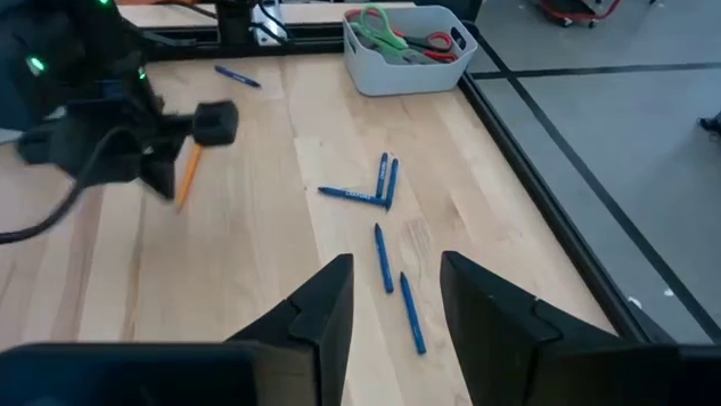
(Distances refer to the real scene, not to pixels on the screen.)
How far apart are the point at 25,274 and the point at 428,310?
1.351ft

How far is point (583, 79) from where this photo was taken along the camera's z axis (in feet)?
7.674

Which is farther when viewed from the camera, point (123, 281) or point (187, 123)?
point (123, 281)

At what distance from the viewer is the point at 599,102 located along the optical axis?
2.211m

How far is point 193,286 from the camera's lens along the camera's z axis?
0.377m

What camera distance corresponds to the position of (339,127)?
547mm

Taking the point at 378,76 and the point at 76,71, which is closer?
the point at 76,71

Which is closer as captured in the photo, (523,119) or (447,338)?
(447,338)

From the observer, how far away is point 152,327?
0.348 metres

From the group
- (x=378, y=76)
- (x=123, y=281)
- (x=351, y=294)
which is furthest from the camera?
(x=378, y=76)

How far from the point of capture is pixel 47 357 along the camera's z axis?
3.4 centimetres

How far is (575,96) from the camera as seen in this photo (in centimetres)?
221.4

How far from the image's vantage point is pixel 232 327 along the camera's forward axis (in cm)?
35.7

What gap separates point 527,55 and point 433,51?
2181 millimetres

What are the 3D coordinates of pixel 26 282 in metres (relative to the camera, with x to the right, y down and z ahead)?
(-0.330, 0.078, 0.360)

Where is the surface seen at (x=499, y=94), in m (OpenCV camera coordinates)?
(0.810, -0.634, 2.137)

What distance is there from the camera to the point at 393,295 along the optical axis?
39.7 centimetres

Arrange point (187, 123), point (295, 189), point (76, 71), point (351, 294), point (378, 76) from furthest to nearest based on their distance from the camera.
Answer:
point (378, 76), point (295, 189), point (187, 123), point (76, 71), point (351, 294)

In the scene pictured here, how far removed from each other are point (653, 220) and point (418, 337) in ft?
6.038

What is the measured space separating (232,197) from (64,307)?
195mm

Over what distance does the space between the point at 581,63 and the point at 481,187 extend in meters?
2.523

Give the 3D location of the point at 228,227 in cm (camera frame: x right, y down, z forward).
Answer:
(-15.2, 2.8, 42.3)

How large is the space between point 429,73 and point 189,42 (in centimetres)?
39.4
